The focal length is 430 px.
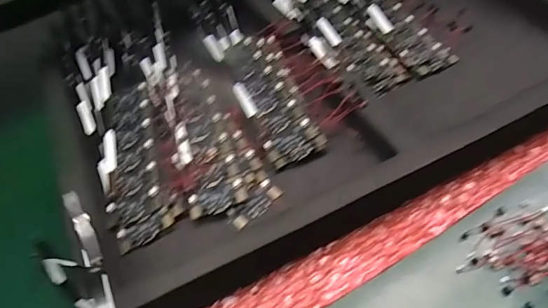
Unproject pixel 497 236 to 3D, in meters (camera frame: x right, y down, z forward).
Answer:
(0.142, 0.052, 0.274)

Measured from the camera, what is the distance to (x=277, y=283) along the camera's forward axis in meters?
0.267

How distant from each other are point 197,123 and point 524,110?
0.750ft

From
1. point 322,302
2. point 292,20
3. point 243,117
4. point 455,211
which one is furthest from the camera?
point 292,20

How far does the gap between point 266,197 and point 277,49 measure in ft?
0.476

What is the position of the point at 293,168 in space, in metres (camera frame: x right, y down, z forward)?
(0.014, 0.010, 0.308)

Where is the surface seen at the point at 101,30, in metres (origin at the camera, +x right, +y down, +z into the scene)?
(-0.166, -0.119, 0.418)

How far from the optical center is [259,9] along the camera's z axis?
0.415 meters

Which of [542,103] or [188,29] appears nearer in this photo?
[542,103]

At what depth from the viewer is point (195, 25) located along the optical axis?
1.355 feet

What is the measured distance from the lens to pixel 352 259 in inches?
10.67

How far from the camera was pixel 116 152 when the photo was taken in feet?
1.051

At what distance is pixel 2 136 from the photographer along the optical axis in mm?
762

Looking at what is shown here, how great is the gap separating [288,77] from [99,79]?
16.0cm

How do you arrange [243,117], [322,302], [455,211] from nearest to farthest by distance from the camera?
[322,302], [455,211], [243,117]

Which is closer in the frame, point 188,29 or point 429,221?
point 429,221

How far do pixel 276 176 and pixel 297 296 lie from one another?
0.276ft

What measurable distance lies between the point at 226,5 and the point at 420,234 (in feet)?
0.914

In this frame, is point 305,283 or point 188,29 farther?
point 188,29

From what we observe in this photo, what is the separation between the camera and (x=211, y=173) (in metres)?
0.297

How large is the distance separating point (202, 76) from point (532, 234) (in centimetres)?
26.9

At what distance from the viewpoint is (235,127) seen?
32.7 cm

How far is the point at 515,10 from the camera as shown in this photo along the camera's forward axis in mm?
387
